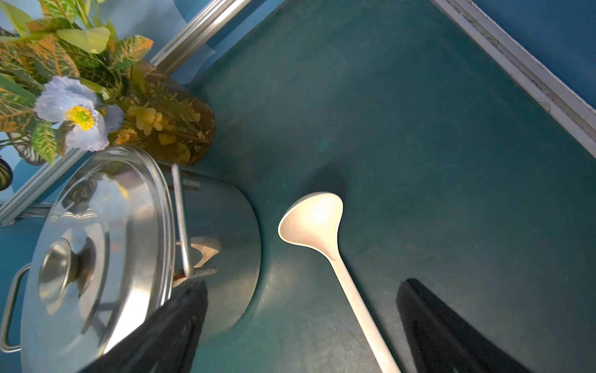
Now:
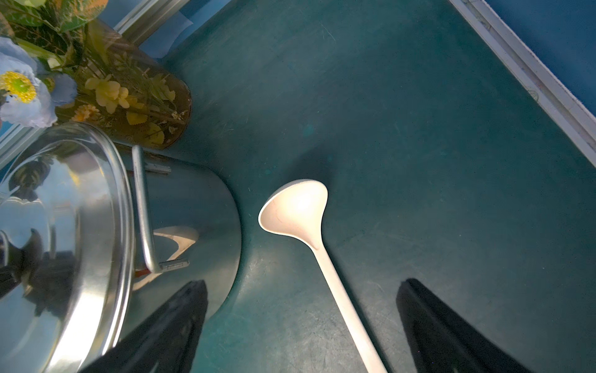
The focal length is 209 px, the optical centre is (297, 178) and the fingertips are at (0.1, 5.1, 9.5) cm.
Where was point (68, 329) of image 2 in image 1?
[119, 324]
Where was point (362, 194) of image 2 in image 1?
[376, 205]
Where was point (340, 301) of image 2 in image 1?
[357, 311]
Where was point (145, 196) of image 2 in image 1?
[183, 207]
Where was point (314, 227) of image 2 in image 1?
[330, 238]
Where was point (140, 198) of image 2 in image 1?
[179, 209]
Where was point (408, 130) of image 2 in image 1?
[419, 143]
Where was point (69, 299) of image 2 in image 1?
[120, 296]
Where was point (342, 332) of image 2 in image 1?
[361, 344]
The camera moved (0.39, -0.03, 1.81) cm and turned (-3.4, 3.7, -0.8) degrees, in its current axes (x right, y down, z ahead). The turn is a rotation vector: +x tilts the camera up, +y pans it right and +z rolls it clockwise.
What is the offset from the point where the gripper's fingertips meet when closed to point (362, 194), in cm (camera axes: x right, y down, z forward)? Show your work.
Same point in image 1: (376, 205)
Lens distortion: small
With the camera's turn undone = (376, 205) rotated by (3.4, -3.7, 0.8) degrees = (360, 193)
Disparity in x = 360 - 362 = -2 px, too small to triangulate
Depth by eye ~ 27.9 cm
Right of the camera ~ 8.6 cm
Down from the camera ~ 1.9 cm
Offset = (right, down, depth) - fingertips = (8.6, 1.9, 27.9) - (0.1, 5.1, 9.5) = (8.5, -3.2, 18.4) cm
Is that point where the fingertips would close? no
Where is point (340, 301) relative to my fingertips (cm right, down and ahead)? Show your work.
Same point in image 1: (357, 311)
Lens distortion: small
With the camera's turn undone = (357, 311) rotated by (3.4, -3.7, 0.8) degrees = (339, 293)
Disparity in y = 293 - 301 = -8 px, too small to triangulate
Depth by eye ~ 25.7 cm
Right of the camera ~ 5.3 cm
Down from the camera ~ 14.1 cm
Offset = (right, down, depth) - fingertips = (5.3, 14.1, 25.7) - (0.1, 5.1, 9.5) = (5.2, 9.0, 16.2) cm
Is that point where the fingertips would close? no
